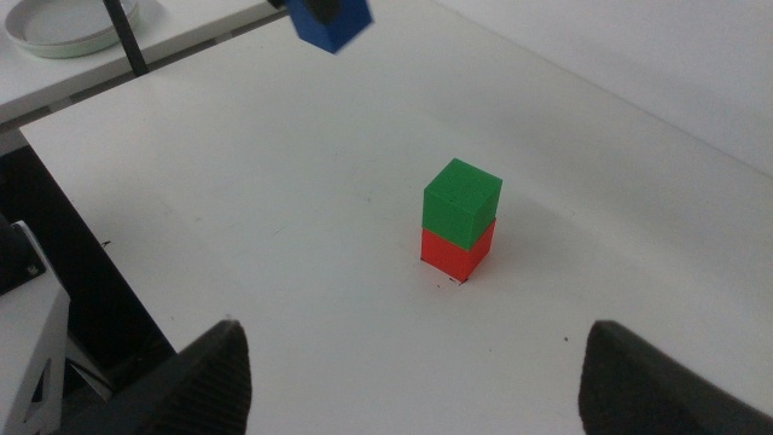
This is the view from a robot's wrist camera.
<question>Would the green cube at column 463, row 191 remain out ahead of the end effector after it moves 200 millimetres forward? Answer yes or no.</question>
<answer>Yes</answer>
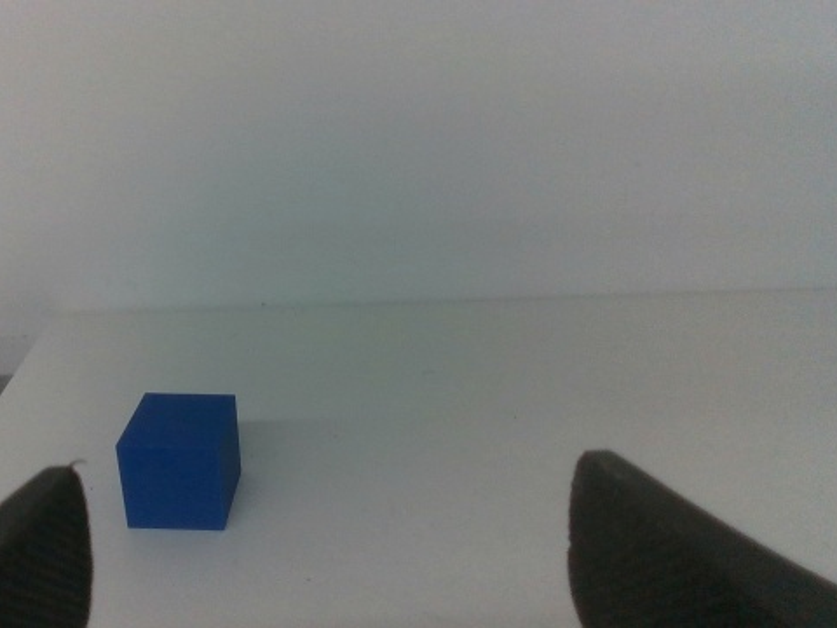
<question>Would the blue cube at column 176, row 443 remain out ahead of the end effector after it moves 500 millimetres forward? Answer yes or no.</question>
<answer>No</answer>
